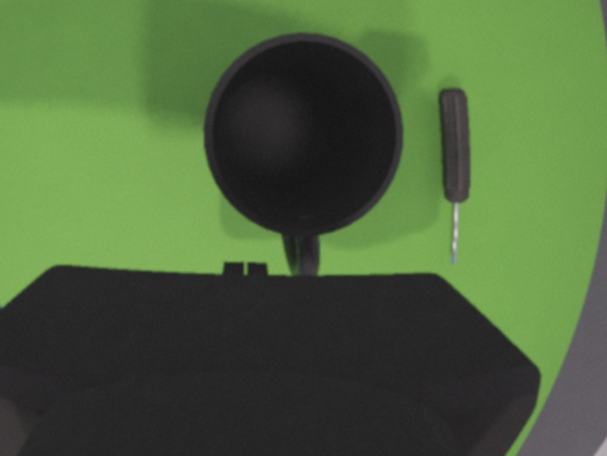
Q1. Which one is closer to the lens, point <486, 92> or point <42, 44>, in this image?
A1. point <42, 44>

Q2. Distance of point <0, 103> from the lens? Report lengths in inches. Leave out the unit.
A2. 6.1

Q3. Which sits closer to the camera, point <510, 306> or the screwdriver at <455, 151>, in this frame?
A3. screwdriver at <455, 151>

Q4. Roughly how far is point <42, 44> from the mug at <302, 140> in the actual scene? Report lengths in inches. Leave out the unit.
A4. 7.0

